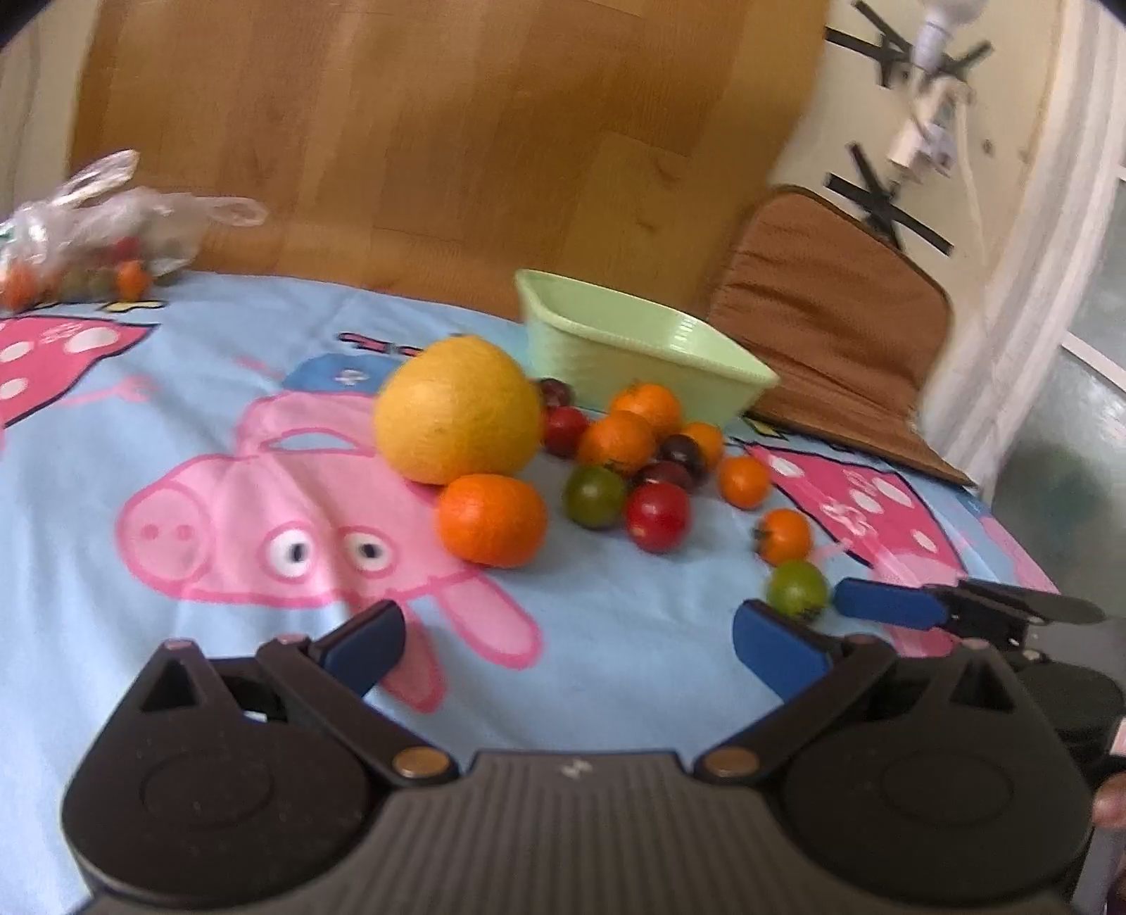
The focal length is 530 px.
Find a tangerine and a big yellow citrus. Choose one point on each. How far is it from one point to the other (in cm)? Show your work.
Tangerine: at (492, 519), depth ~ 16.8 cm
Big yellow citrus: at (458, 412), depth ~ 17.8 cm
Difference in the image plane ~ 3.9 cm
Depth difference = 17.8 - 16.8 = 1.0 cm
Total distance = sqrt(difference in the image plane**2 + depth difference**2) = sqrt(3.9**2 + 1.0**2) = 4.0 cm
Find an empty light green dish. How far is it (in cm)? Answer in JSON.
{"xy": [633, 355], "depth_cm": 29.5}
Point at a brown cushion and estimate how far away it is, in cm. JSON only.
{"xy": [831, 324], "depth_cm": 53.7}
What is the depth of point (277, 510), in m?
0.168
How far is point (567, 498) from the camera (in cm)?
22.0
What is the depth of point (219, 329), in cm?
26.8
